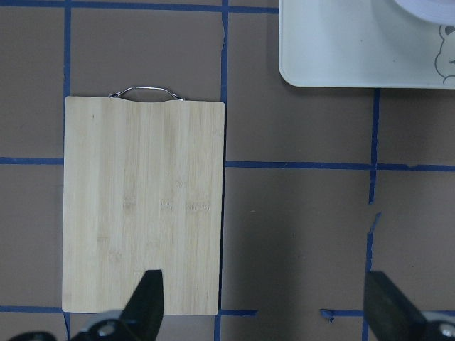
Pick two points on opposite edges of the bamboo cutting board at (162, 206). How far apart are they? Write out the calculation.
Physical size: about 24.1 cm
Endpoints: (63, 204), (221, 208)
Size in pixels = sqrt((221 - 63)^2 + (208 - 204)^2) = 158 px
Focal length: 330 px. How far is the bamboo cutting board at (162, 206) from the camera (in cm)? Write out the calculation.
Depth = focal length * physical size / size in pixels = 330 * 24.1 / 158 = 50.3 cm
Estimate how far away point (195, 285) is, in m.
0.517
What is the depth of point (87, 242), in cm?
50.8
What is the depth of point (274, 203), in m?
0.522
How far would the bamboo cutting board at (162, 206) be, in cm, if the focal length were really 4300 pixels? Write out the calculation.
Depth = focal length * physical size / size in pixels = 4300 * 24.1 / 158 = 655.9 cm
